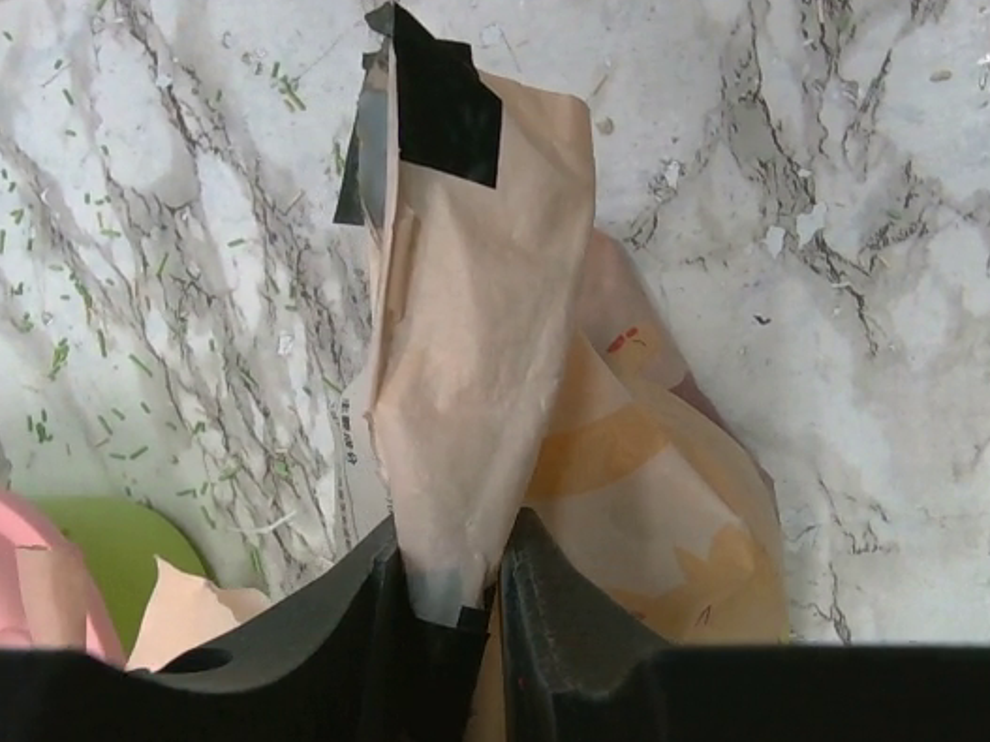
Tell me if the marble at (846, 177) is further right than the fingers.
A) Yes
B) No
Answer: A)
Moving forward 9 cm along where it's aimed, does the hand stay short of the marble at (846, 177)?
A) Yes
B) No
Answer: A)
